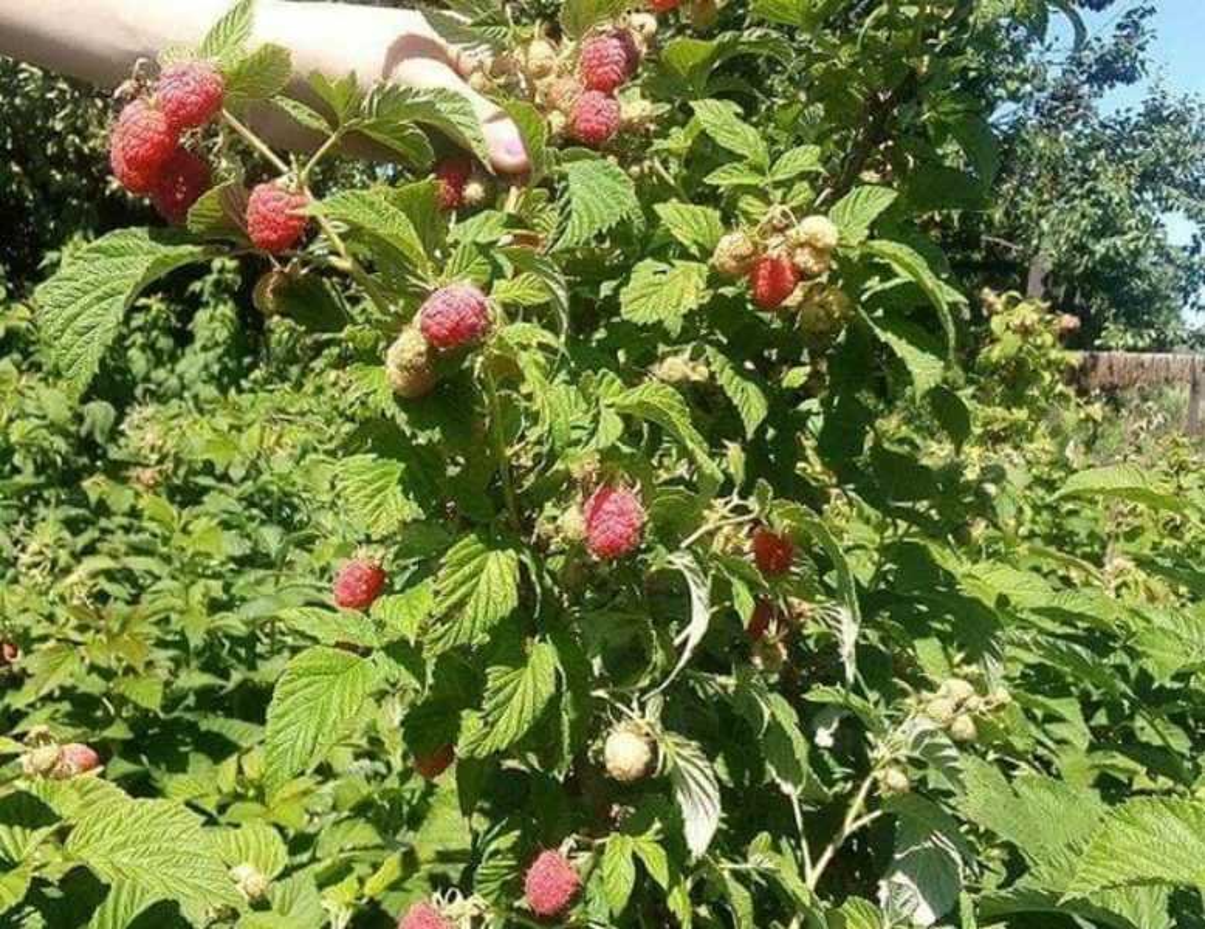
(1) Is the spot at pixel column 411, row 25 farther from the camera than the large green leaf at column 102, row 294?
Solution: Yes
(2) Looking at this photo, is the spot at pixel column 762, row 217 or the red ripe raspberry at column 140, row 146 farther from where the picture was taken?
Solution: The spot at pixel column 762, row 217
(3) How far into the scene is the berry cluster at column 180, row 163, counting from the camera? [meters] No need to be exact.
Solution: Around 0.66 m
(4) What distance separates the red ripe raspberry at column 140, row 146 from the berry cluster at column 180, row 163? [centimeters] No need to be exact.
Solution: Around 2 cm
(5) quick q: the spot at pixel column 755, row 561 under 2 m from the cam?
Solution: Yes
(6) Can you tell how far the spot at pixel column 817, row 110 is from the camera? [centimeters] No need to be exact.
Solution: Around 89 cm
